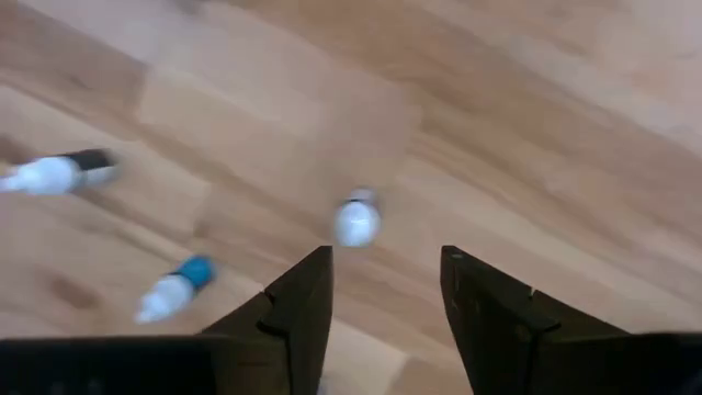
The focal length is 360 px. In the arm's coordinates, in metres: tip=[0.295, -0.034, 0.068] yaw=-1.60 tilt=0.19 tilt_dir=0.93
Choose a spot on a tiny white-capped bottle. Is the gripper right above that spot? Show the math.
Tiny white-capped bottle: at (357, 223)
Where the gripper would land: (399, 202)
Gap right in the picture ≈ -0.017 m
Gap up in the picture ≈ -0.001 m
Picture right, in the arm's axes = (cos(yaw), sin(yaw)) = (cos(-1.60), sin(-1.60)) = (-0.029, -1.000)
Picture up, in the arm's axes = (-sin(yaw), cos(yaw)) = (1.000, -0.029)
Move = gap right * picture right + gap up * picture up = -0.017 * (-0.029, -1.000) + (-0.001) * (1.000, -0.029) = (-0.001, 0.017) m
Target = tip + move = (0.295, -0.034) + (-0.001, 0.017) = (0.294, -0.017) m
Length of the move = sqrt((-0.001)^2 + 0.017^2) = 0.017 m
Lined up (within 0.02 m)? 0.017 < 0.02, so yes
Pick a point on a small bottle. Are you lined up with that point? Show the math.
Small bottle: at (179, 285)
Where the gripper would land: (399, 202)
Gap right in the picture ≈ -0.109 m
Gap up in the picture ≈ -0.041 m
Picture right, in the arm's axes = (cos(yaw), sin(yaw)) = (cos(-1.60), sin(-1.60)) = (-0.029, -1.000)
Picture up, in the arm's axes = (-sin(yaw), cos(yaw)) = (1.000, -0.029)
Move = gap right * picture right + gap up * picture up = -0.109 * (-0.029, -1.000) + (-0.041) * (1.000, -0.029) = (-0.038, 0.110) m
Target = tip + move = (0.295, -0.034) + (-0.038, 0.110) = (0.257, 0.076) m
Length of the move = sqrt((-0.038)^2 + 0.110^2) = 0.116 m
Lined up (within 0.02 m)? 0.116 >= 0.02, so no
